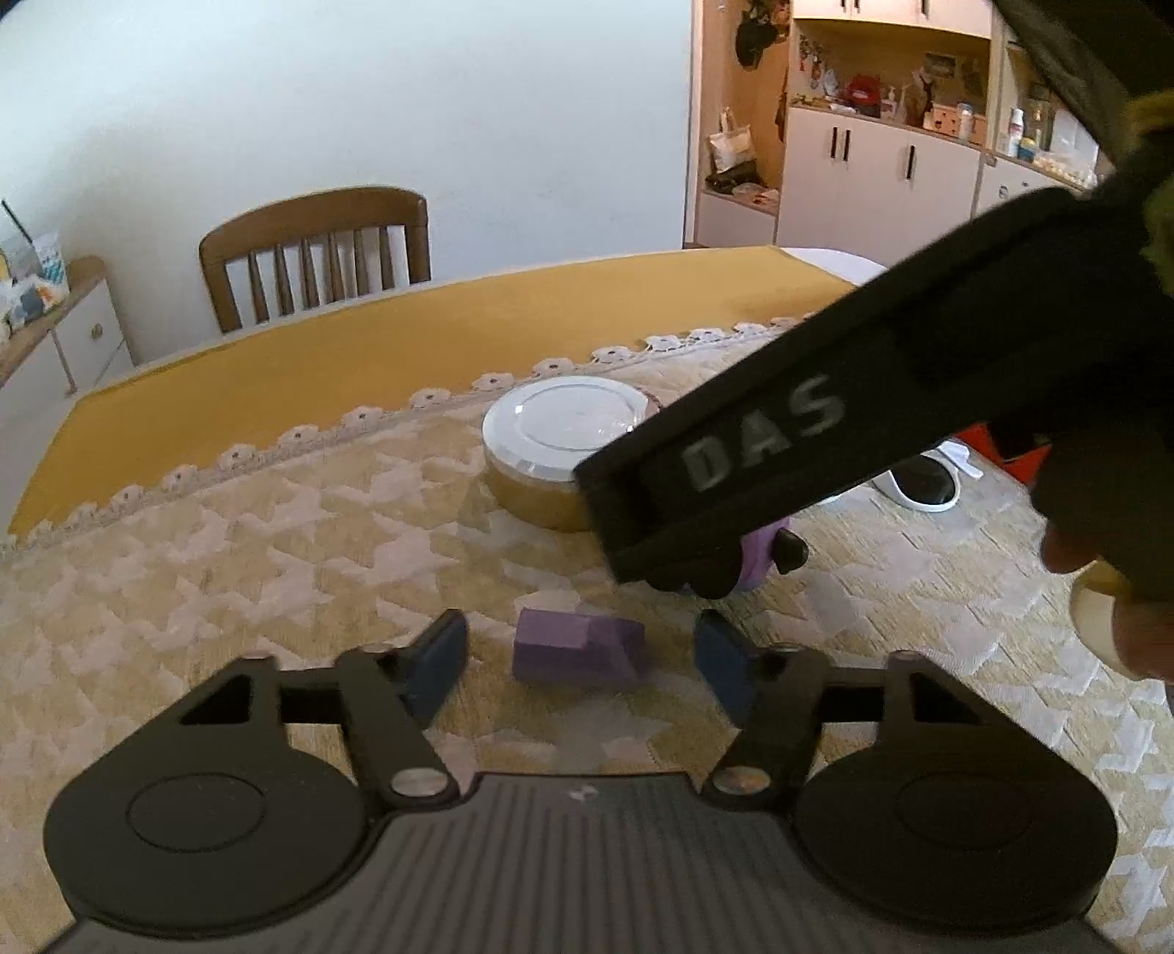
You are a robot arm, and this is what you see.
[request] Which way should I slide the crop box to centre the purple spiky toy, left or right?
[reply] right
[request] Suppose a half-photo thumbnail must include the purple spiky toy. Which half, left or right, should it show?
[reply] right
